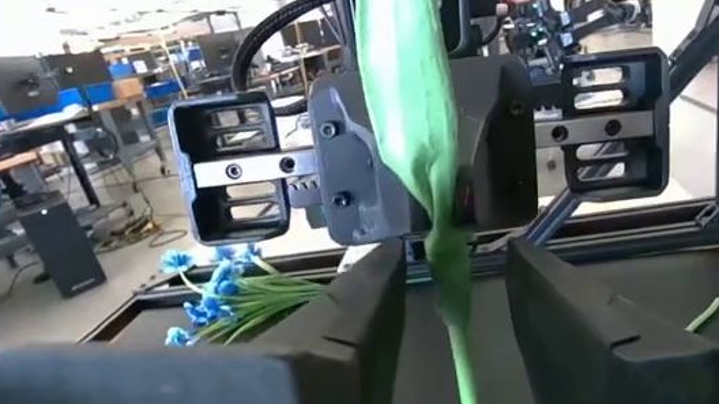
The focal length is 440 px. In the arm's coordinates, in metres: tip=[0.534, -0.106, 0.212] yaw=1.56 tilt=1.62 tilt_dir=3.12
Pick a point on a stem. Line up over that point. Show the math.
Stem: at (451, 302)
Spot straight below the gripper: (462, 260)
Offset right in the image ~ -0.005 m
Offset up in the image ~ -0.008 m
Image right, in the arm's axes = (cos(yaw), sin(yaw)) = (cos(1.56), sin(1.56)) = (0.011, 1.000)
Image up, in the arm's axes = (-sin(yaw), cos(yaw)) = (-1.000, 0.011)
Move = offset right * image right + offset up * image up = -0.005 * (0.011, 1.000) + (-0.008) * (-1.000, 0.011) = (0.008, -0.005) m
Target = tip + move = (0.534, -0.106) + (0.008, -0.005) = (0.542, -0.111) m
Distance to move = sqrt(0.008**2 + (-0.005)**2) = 0.009 m
Lined up to begin with (within 0.02 m)? 0.009 < 0.02, so yes
